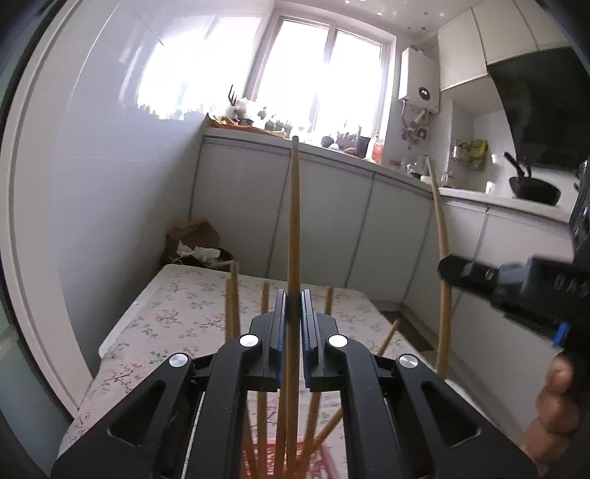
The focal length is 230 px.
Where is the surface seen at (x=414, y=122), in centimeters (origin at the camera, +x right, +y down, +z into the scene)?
(92.0, -91.9, 139.9)

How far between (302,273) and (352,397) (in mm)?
1028

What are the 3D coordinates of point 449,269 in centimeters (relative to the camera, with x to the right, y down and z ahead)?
(9.8, 1.8, 11.9)

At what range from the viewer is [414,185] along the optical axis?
3.350ft

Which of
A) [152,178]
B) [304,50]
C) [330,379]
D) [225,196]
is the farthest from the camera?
[304,50]

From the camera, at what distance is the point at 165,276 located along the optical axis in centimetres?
49.5

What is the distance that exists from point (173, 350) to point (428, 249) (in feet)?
3.932

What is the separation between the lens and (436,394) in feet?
0.169

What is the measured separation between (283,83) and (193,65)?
1157 millimetres

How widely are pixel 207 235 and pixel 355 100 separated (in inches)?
60.02

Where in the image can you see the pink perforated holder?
[325,466]

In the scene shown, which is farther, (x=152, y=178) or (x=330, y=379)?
(x=152, y=178)

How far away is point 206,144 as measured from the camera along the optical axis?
34.52 inches

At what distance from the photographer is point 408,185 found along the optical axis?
102.8cm

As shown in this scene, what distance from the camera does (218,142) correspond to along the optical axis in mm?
881

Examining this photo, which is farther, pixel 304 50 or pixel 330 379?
pixel 304 50

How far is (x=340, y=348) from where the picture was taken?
7.6cm

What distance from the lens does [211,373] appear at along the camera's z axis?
0.061m
